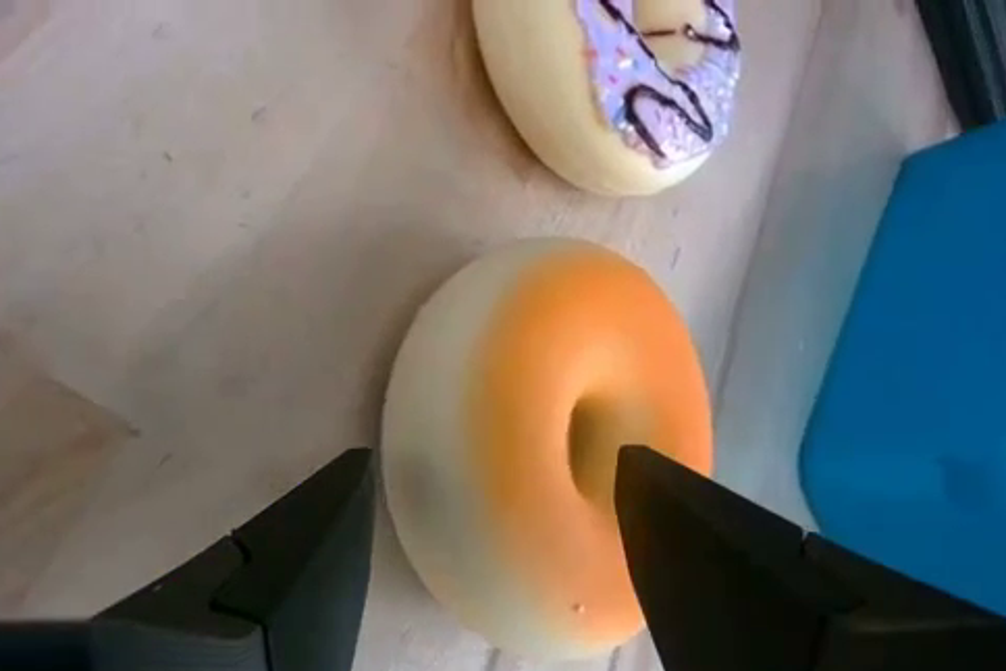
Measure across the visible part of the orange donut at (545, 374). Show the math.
Real span: about 7.6 cm
Edges: (462, 619), (622, 257)
Span in pixels = sqrt((622 - 462)^2 + (619 - 257)^2) = 396 px
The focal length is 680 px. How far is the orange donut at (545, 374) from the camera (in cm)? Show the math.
Distance from the camera = focal length * real span / span in pixels = 680 * 7.6 / 396 = 13.1 cm
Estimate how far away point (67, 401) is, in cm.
9.5
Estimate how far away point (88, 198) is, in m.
0.098
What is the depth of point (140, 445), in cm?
10.1
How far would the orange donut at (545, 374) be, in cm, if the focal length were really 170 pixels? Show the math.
Distance from the camera = focal length * real span / span in pixels = 170 * 7.6 / 396 = 3.3 cm
